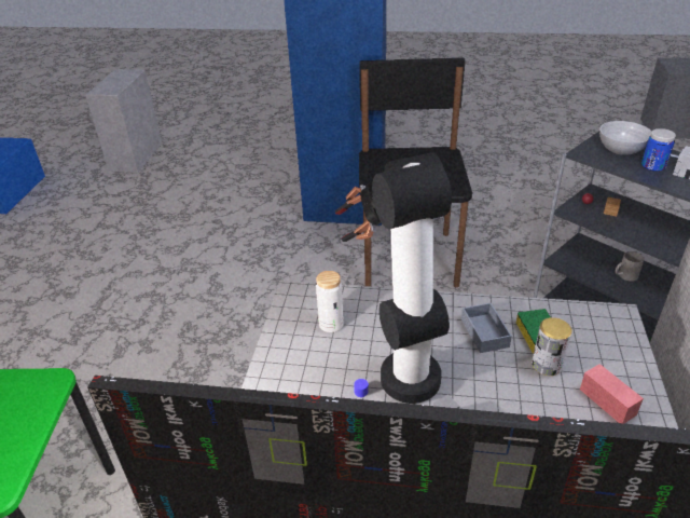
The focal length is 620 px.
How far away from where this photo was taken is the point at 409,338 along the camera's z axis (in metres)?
1.212

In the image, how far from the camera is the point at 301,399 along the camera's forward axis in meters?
0.730

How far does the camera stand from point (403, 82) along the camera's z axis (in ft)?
8.218

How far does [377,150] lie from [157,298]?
114.5cm

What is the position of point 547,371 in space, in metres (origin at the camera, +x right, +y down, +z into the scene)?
(0.446, 0.249, 1.363)

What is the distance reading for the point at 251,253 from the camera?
2896 millimetres

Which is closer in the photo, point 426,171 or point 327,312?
point 426,171

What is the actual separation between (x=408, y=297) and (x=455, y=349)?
324 mm

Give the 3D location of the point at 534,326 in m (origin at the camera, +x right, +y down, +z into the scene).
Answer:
(0.444, 0.158, 1.450)

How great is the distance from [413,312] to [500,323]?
1.173 ft

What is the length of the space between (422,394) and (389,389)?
7.0cm

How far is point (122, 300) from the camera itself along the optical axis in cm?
265.5

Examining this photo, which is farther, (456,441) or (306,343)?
(306,343)

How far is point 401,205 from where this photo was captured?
1.060 metres

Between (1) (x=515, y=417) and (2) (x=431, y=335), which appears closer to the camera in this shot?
(1) (x=515, y=417)

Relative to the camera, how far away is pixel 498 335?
1.475 meters

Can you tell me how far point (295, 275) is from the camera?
2.751m
